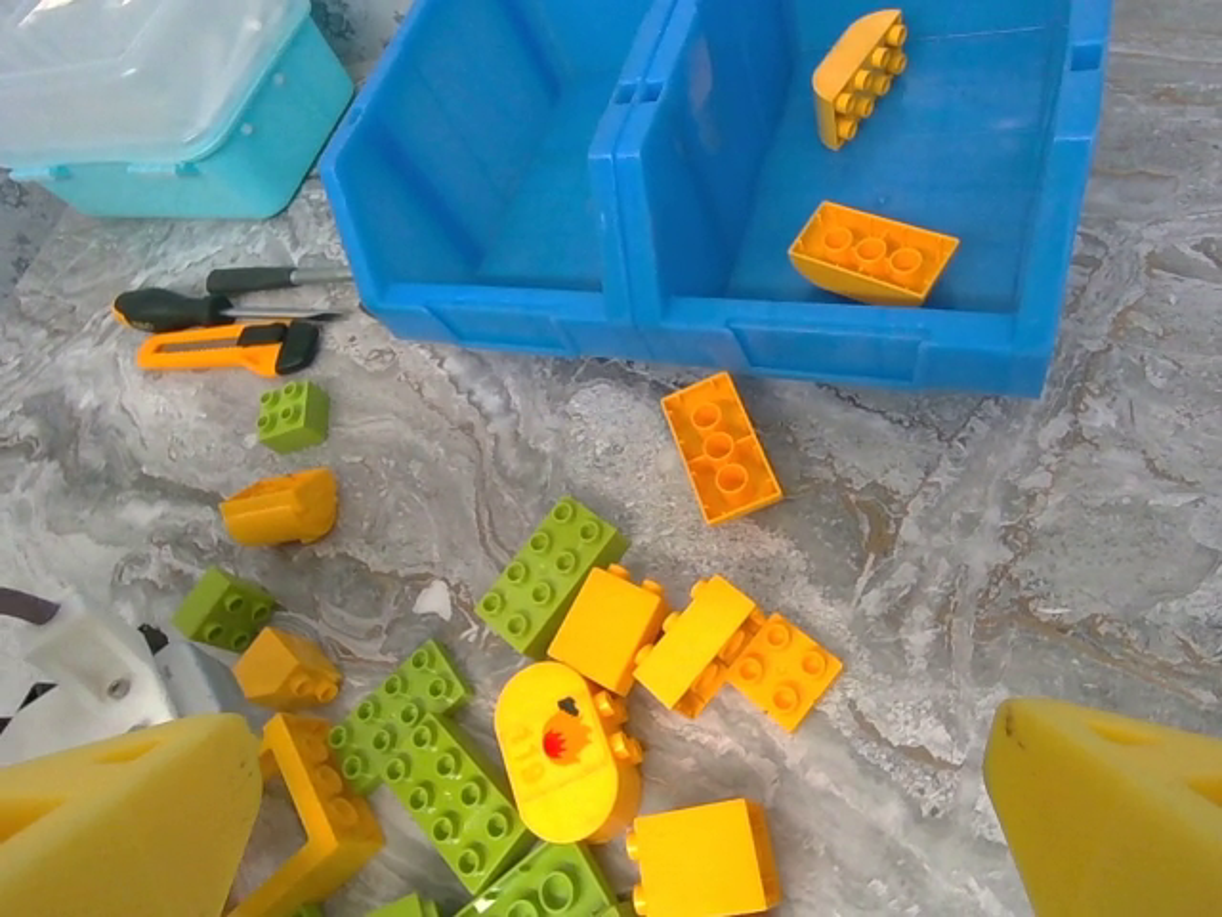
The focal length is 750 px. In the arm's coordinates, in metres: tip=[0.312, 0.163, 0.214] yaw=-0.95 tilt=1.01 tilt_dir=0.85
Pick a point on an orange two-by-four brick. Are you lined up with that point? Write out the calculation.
Orange two-by-four brick: pixel (728, 467)
Where the gripper would land if lowered straight down: (820, 834)
Offset right in the image ≈ -0.014 m
Offset up in the image ≈ 0.134 m
Image right, in the arm's axes = (cos(yaw), sin(yaw)) = (cos(-0.95), sin(-0.95)) = (0.582, -0.813)
Image up, in the arm's axes = (-sin(yaw), cos(yaw)) = (0.813, 0.582)
Move = offset right × image right + offset up × image up = -0.014 × (0.582, -0.813) + 0.134 × (0.813, 0.582) = (0.101, 0.089) m
New position = tip + move = (0.312, 0.163) + (0.101, 0.089) = (0.413, 0.252) m
Length of the move = √(0.101² + 0.089²) = 0.135 m
Lined up (within 0.02 m)? 0.135 ≥ 0.02, so no
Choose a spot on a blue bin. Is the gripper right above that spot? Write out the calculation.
Blue bin: pixel (562, 176)
Where the gripper would land if lowered straight down: (820, 834)
Offset right in the image ≈ -0.095 m
Offset up in the image ≈ 0.356 m
Image right, in the arm's axes = (cos(yaw), sin(yaw)) = (cos(-0.95), sin(-0.95)) = (0.582, -0.813)
Image up, in the arm's axes = (-sin(yaw), cos(yaw)) = (0.813, 0.582)
Move = offset right × image right + offset up × image up = -0.095 × (0.582, -0.813) + 0.356 × (0.813, 0.582) = (0.234, 0.284) m
New position = tip + move = (0.312, 0.163) + (0.234, 0.284) = (0.546, 0.447) m
Length of the move = √(0.234² + 0.284²) = 0.368 m
Lined up (within 0.02 m)? 0.368 ≥ 0.02, so no
